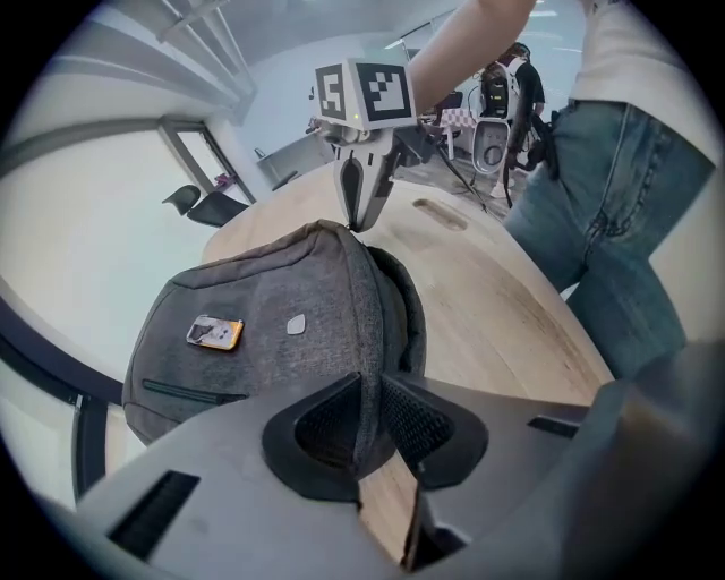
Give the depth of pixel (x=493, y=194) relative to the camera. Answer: 138.1 cm
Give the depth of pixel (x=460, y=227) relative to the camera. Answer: 22.1 cm
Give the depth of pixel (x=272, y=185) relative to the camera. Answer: 219.1 cm
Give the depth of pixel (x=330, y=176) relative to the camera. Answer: 52.4 cm
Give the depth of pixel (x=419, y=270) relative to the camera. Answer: 19.9 cm
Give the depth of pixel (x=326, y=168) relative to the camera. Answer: 61.3 cm
